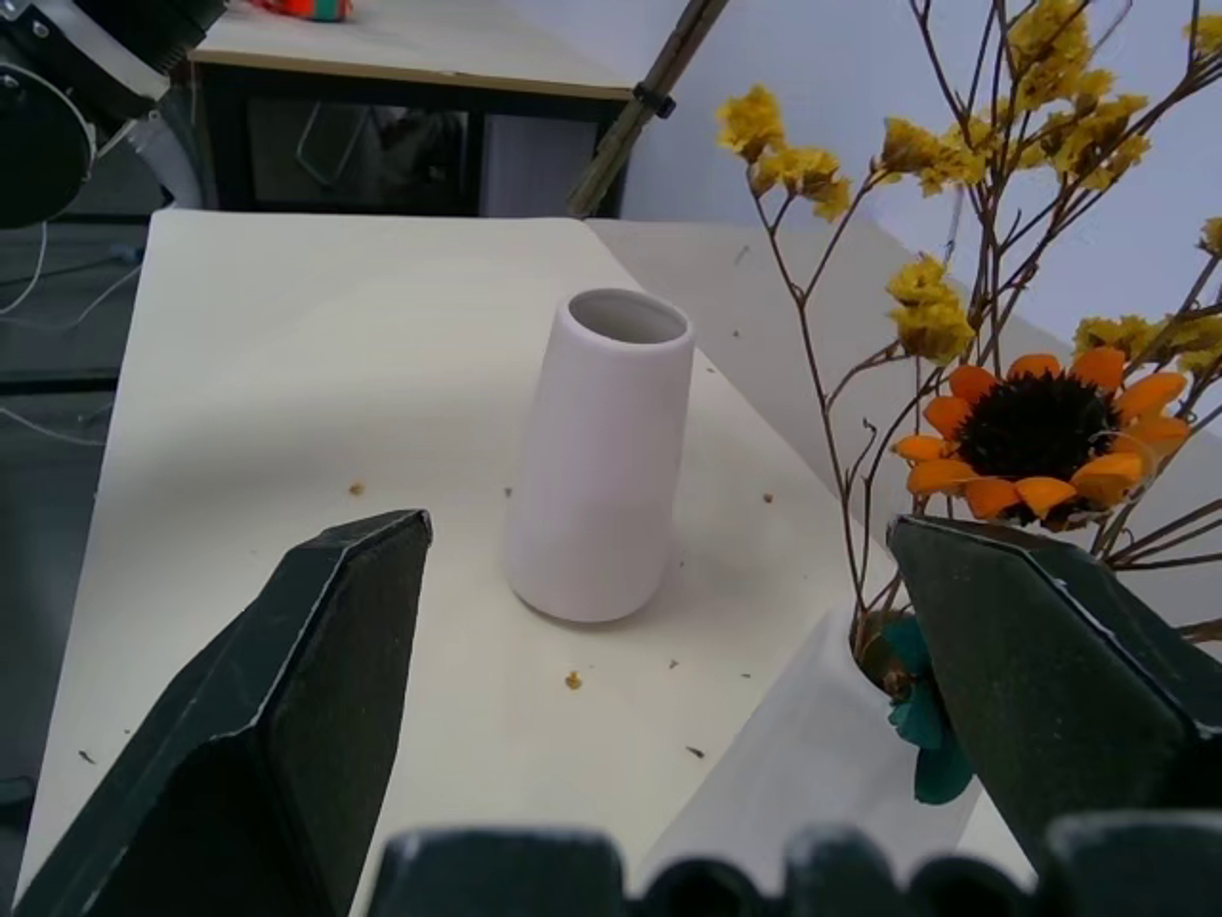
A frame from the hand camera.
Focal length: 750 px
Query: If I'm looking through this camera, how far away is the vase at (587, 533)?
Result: 31.6 cm
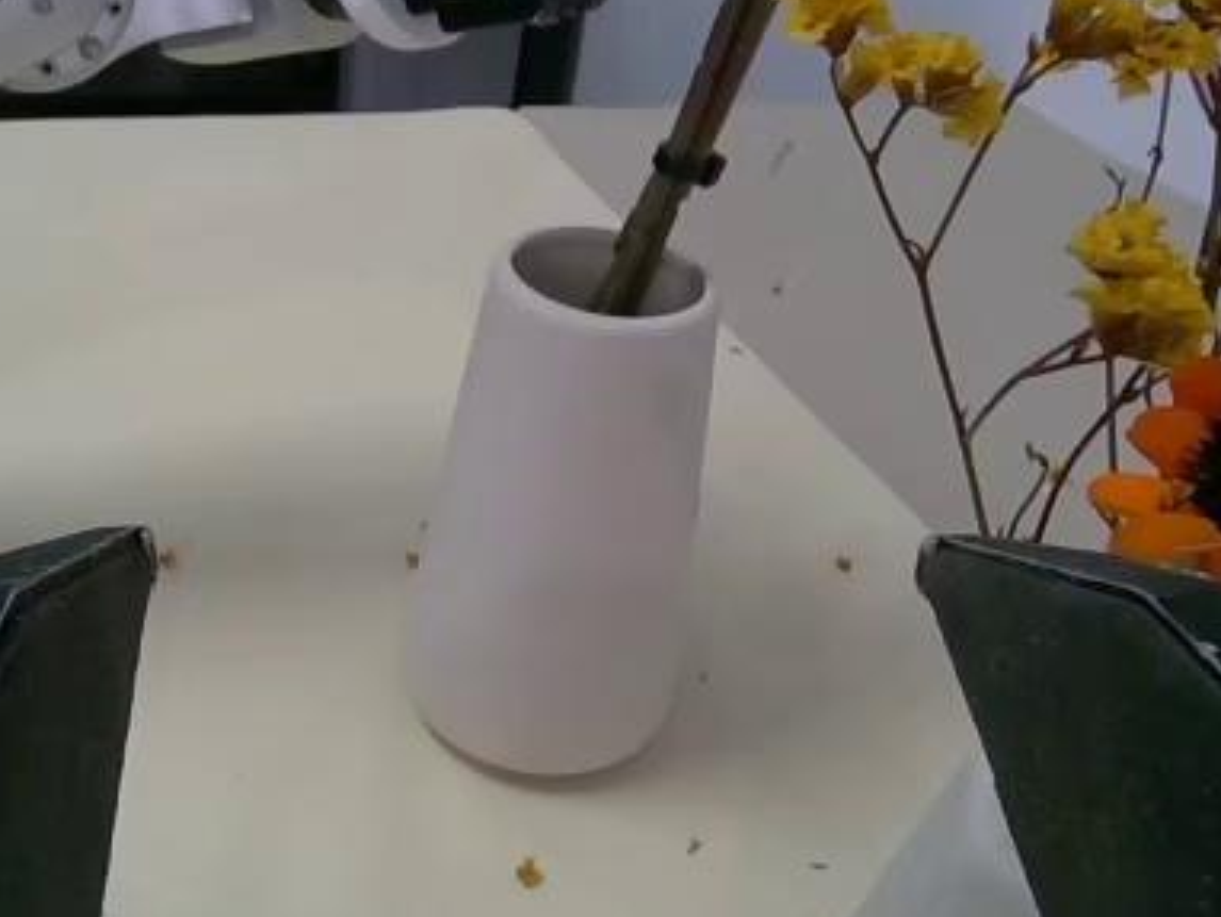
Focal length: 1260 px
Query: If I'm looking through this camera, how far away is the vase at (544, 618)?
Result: 32.1 cm
